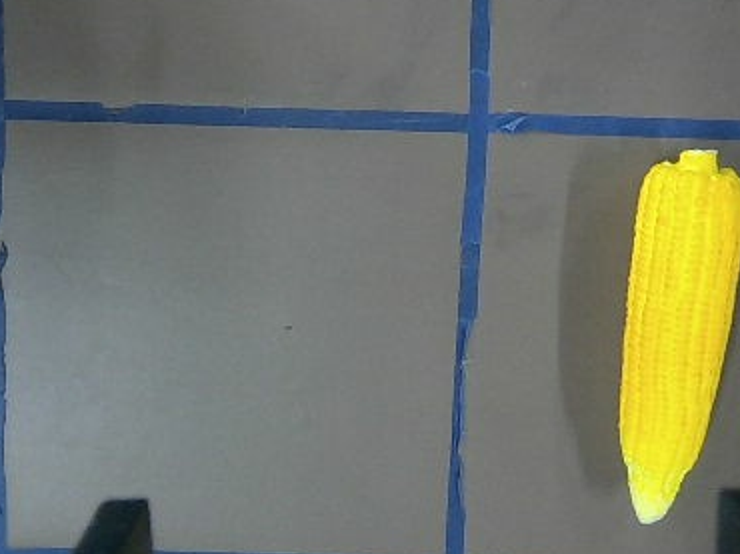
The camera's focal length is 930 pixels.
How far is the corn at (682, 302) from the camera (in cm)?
46.5
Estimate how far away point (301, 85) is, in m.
0.467
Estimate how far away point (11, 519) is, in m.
0.496
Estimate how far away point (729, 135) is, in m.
0.470
